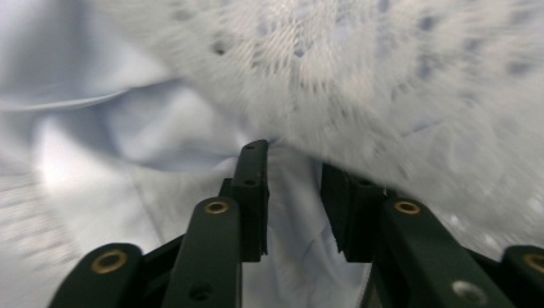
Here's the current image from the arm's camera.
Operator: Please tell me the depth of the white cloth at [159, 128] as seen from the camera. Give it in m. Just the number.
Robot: 0.121
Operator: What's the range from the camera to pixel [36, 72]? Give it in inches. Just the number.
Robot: 4.4
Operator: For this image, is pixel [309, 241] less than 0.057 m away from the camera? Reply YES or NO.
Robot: NO.
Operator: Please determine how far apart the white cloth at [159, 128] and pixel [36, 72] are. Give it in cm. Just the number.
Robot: 5.3
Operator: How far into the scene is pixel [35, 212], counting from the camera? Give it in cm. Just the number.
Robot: 10.8
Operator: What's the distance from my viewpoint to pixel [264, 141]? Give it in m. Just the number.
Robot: 0.109
